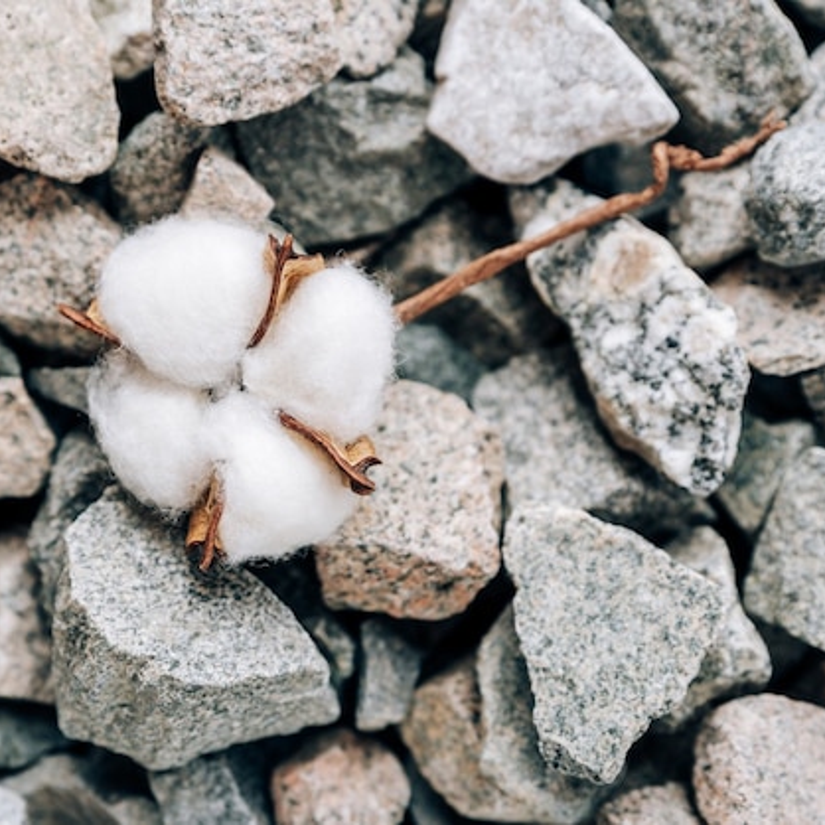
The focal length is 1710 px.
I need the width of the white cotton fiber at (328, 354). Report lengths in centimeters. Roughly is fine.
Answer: Roughly 3 cm
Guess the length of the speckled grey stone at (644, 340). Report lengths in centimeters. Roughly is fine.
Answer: Roughly 6 cm
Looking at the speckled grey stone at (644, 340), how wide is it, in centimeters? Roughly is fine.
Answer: Roughly 3 cm
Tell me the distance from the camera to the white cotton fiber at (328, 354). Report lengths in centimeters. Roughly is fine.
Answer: Roughly 29 cm
